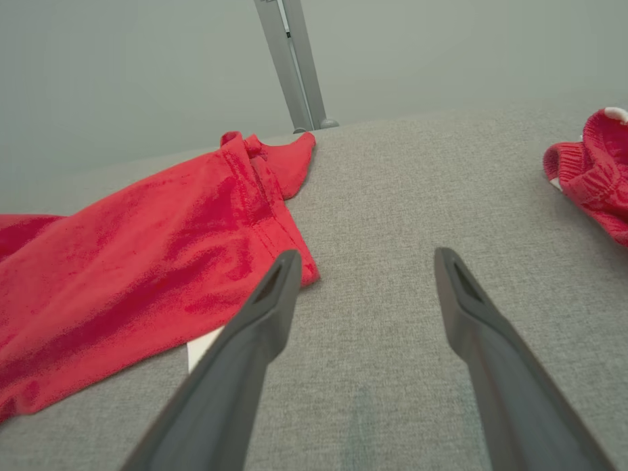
Figure out whether the spot at x=287, y=107 or the garment at pixel x=124, y=260 is nearer the camera. Answer in a sentence. -> Of the garment at pixel x=124, y=260 and the spot at x=287, y=107, nearest the camera position is the garment at pixel x=124, y=260.
Figure out whether the spot at x=386, y=180 or the spot at x=518, y=310 is nearer the camera. Answer in a sentence. -> Of the spot at x=518, y=310 and the spot at x=386, y=180, nearest the camera position is the spot at x=518, y=310.
Figure out whether the spot at x=367, y=305 or the spot at x=122, y=106 is nearer the camera. Answer in a sentence. -> Of the spot at x=122, y=106 and the spot at x=367, y=305, nearest the camera position is the spot at x=367, y=305.
